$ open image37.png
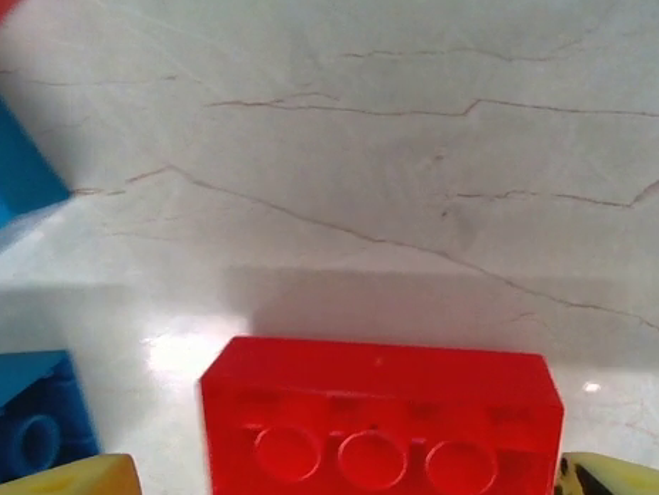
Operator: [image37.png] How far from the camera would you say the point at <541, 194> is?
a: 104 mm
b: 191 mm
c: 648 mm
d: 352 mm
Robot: a
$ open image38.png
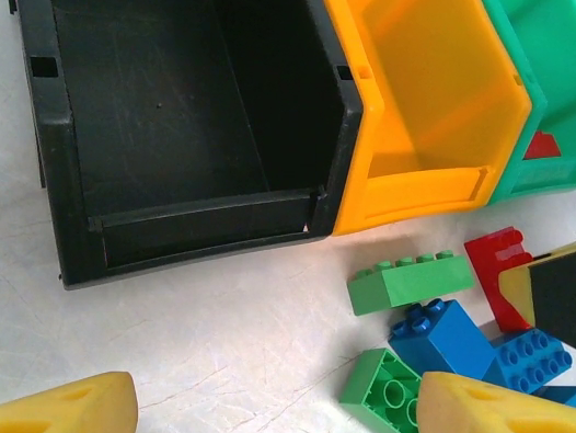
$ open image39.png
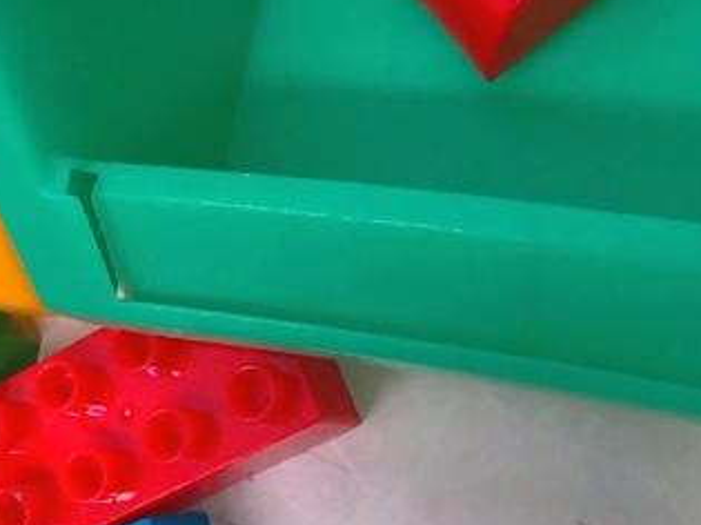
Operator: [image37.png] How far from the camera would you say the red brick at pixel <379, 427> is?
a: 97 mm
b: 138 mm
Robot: a
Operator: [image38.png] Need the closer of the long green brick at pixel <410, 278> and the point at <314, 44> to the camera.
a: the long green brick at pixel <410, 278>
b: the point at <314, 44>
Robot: b
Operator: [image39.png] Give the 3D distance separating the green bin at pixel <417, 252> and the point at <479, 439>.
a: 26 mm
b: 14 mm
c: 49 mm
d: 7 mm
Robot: c
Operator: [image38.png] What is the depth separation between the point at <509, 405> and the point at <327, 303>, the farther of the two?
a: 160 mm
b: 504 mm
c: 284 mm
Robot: a
